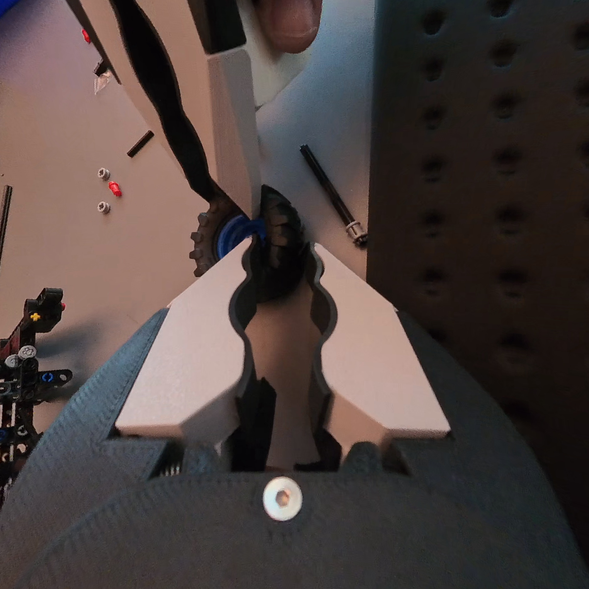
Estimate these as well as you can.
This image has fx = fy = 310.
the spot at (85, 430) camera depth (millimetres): 63
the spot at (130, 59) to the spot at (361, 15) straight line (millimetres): 122
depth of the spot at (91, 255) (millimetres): 207
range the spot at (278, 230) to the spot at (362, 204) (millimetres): 43
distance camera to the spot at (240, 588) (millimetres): 42
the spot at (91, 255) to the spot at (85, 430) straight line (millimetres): 182
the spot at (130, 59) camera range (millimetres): 110
